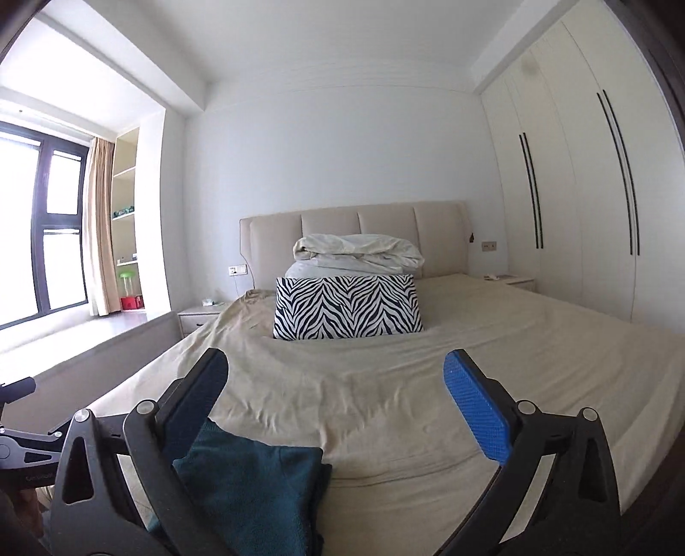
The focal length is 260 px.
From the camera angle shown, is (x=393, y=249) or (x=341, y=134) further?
(x=341, y=134)

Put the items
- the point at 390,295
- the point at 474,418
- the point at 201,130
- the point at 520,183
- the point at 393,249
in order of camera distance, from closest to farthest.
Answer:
the point at 474,418, the point at 390,295, the point at 393,249, the point at 520,183, the point at 201,130

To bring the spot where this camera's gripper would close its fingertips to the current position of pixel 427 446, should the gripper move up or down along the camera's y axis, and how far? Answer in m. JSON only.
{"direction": "down", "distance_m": 0.260}

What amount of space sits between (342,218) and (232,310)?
1.078 m

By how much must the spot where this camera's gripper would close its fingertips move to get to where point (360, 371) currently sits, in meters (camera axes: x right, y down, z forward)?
(0.068, 0.221, 0.567)

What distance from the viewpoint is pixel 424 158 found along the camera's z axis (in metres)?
2.080

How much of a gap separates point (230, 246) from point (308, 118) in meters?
1.357

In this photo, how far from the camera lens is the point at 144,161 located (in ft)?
5.881

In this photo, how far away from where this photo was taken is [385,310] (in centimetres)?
102.4

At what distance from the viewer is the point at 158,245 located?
1.868 meters

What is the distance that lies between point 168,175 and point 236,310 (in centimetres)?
149.7

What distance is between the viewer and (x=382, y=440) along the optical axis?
41.9 cm

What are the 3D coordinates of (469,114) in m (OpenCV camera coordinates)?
(1.317, -1.606, 2.005)

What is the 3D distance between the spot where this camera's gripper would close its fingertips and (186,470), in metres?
0.374

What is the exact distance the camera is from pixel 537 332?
0.693 m

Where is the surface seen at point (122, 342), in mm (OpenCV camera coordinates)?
(-1353, 413, 1256)

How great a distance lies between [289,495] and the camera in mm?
266

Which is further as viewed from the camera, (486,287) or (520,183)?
(520,183)

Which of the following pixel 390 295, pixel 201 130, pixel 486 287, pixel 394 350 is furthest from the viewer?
pixel 201 130

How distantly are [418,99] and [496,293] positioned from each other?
192.2 centimetres

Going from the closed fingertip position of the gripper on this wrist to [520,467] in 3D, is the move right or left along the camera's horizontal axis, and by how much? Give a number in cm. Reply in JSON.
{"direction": "right", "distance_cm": 4.5}

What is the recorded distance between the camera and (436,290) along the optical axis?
156.1 centimetres

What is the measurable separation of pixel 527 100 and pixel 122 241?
12.637ft

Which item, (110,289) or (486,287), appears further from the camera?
(110,289)

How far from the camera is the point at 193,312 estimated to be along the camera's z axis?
1.912m

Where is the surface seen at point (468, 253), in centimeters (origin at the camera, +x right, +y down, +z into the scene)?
(119.8, -22.1, 216.9)

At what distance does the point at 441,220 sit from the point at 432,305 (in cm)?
106.8
